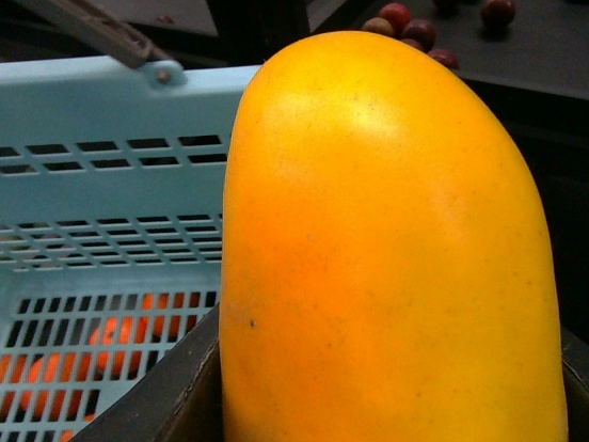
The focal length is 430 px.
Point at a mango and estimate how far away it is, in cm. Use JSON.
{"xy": [389, 320], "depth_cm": 5.9}
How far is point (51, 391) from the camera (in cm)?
32.7
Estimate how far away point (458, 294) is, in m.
0.06
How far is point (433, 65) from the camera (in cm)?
7.6
